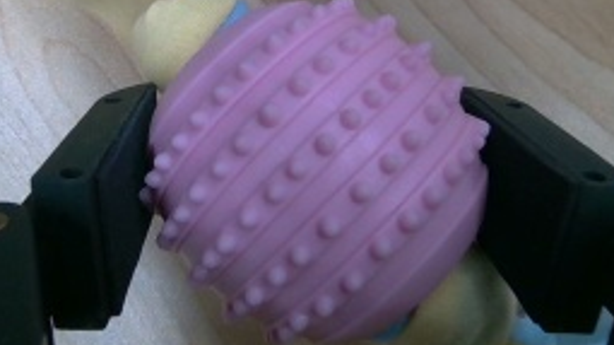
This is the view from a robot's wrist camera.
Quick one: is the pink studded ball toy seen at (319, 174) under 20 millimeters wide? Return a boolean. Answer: False
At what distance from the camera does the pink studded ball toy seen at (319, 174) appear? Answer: 7.2 centimeters
